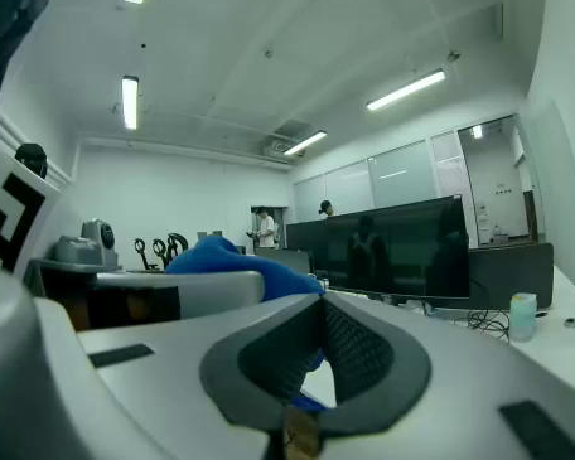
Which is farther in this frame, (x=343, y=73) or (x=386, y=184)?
(x=386, y=184)

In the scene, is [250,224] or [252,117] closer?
[252,117]

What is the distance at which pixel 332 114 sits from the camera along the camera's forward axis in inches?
140.63

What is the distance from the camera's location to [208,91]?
2.733 meters

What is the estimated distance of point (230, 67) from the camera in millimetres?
2247

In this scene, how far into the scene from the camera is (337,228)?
2.910 feet

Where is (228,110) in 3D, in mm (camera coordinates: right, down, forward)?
(-1263, -2329, 3349)

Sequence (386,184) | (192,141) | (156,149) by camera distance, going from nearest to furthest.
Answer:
(386,184), (156,149), (192,141)

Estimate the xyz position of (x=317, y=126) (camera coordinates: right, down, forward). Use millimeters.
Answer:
(655, -2502, 4127)

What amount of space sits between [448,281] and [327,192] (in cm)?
400.0

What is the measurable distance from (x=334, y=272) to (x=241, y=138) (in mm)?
4612

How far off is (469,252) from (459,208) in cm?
19.0

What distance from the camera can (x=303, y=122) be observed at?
12.874 ft

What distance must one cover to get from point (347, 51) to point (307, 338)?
3.307 meters

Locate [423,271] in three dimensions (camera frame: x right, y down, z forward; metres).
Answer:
(0.467, 0.163, 0.563)

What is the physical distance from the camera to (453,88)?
172.3 centimetres

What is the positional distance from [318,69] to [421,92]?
1.828 metres

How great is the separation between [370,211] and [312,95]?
326.2 centimetres

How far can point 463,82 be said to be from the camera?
5.123 feet

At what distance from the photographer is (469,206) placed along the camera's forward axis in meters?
2.011

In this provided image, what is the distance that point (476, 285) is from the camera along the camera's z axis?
48.4 cm

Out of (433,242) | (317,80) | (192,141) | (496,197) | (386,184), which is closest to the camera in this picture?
(433,242)

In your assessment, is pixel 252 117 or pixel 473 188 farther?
pixel 252 117
